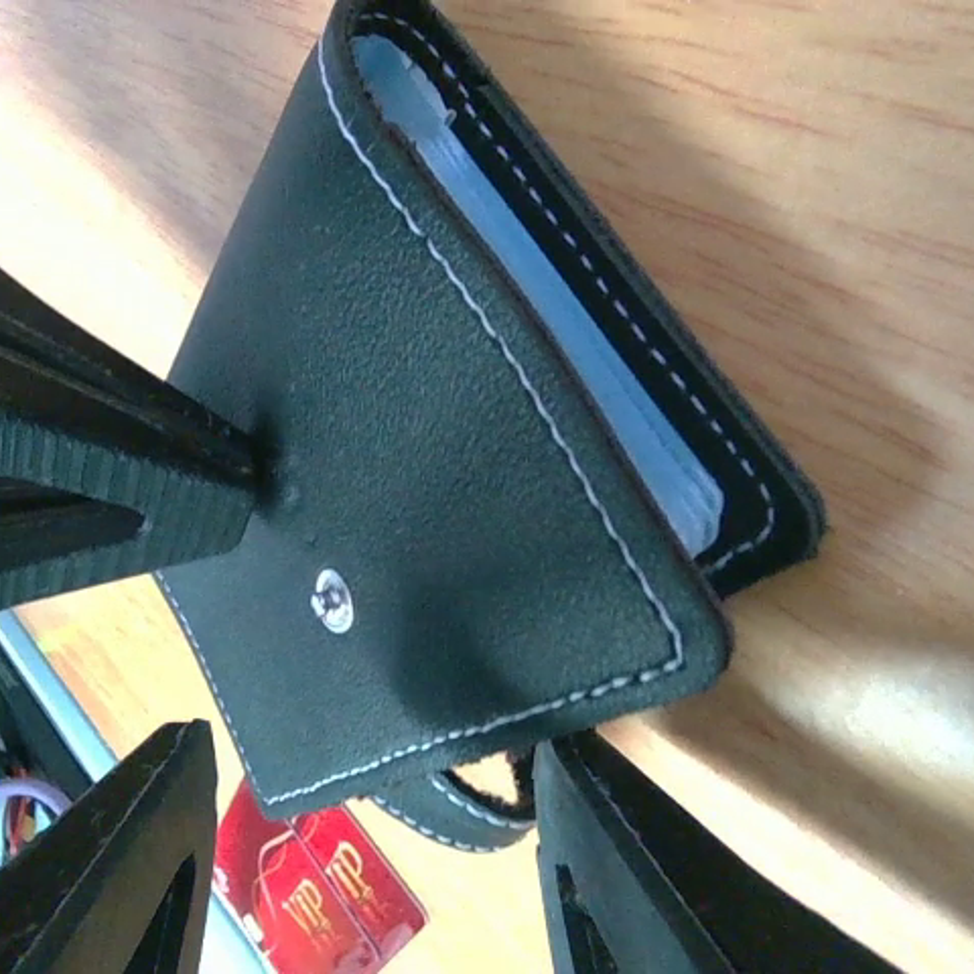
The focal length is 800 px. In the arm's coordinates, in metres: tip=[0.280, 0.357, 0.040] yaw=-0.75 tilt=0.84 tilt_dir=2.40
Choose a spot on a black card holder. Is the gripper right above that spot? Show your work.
Black card holder: pixel (449, 471)
Where the gripper would land: (401, 745)
Offset right in the picture ≈ 0.004 m
Offset up in the picture ≈ 0.038 m
Picture right, in the arm's axes = (cos(yaw), sin(yaw)) = (cos(-0.75), sin(-0.75)) = (0.732, -0.682)
Picture up, in the arm's axes = (-sin(yaw), cos(yaw)) = (0.682, 0.732)
Move = offset right * picture right + offset up * picture up = 0.004 * (0.732, -0.682) + 0.038 * (0.682, 0.732) = (0.029, 0.025) m
Goal = tip + move = (0.280, 0.357) + (0.029, 0.025) = (0.309, 0.382) m
Distance to move = sqrt(0.029^2 + 0.025^2) = 0.038 m
Lined up (within 0.02 m)? 0.038 >= 0.02, so no
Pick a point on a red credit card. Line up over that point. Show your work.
Red credit card: pixel (309, 887)
Where the gripper would land: (401, 745)
Offset right in the picture ≈ -0.058 m
Offset up in the picture ≈ -0.106 m
Picture right, in the arm's axes = (cos(yaw), sin(yaw)) = (cos(-0.75), sin(-0.75)) = (0.732, -0.682)
Picture up, in the arm's axes = (-sin(yaw), cos(yaw)) = (0.682, 0.732)
Move = offset right * picture right + offset up * picture up = -0.058 * (0.732, -0.682) + (-0.106) * (0.682, 0.732) = (-0.115, -0.038) m
Goal = tip + move = (0.280, 0.357) + (-0.115, -0.038) = (0.165, 0.319) m
Distance to move = sqrt((-0.115)^2 + (-0.038)^2) = 0.121 m
Lined up already (within 0.02 m)? 0.121 >= 0.02, so no
